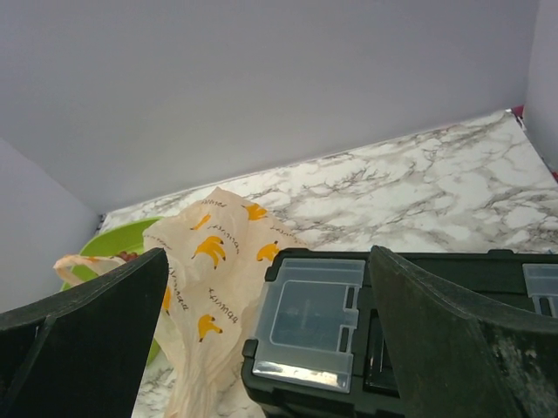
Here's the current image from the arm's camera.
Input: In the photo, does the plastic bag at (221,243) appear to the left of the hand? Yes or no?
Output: yes
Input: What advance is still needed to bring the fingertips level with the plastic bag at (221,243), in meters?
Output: 0.234 m
